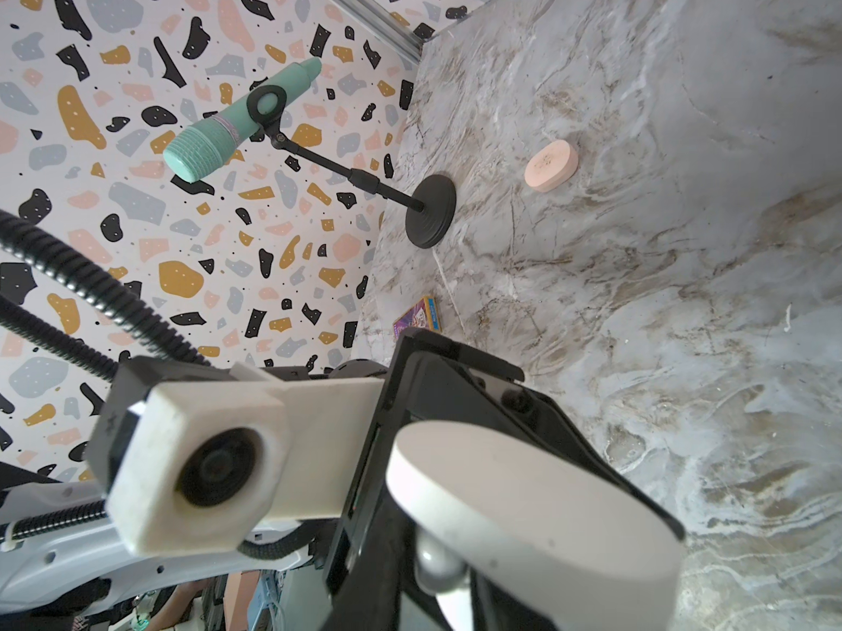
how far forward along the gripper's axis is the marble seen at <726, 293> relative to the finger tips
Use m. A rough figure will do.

0.20 meters.

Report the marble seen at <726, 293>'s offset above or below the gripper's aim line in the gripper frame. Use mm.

36 millimeters down.

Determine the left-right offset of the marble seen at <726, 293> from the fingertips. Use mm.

231 millimeters to the right.

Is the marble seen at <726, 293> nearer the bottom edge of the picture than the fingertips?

No.

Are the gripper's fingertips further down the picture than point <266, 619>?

No.

